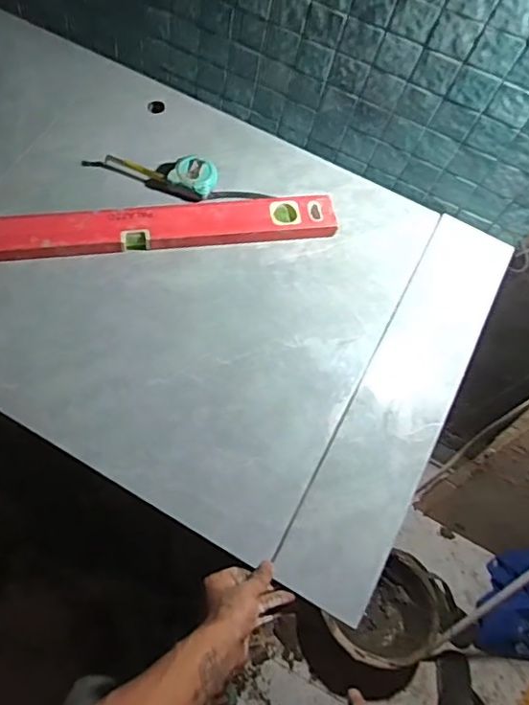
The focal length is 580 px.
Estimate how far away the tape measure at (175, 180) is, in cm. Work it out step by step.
Edges: (106, 155), (213, 191)
True size ≈ 16.9 cm
Size in the image = √((213 - 106)² + (191 - 155)²) = 113 px
Depth = focal length × true size / size in the image = 580 × 16.9 / 113 = 86.7 cm
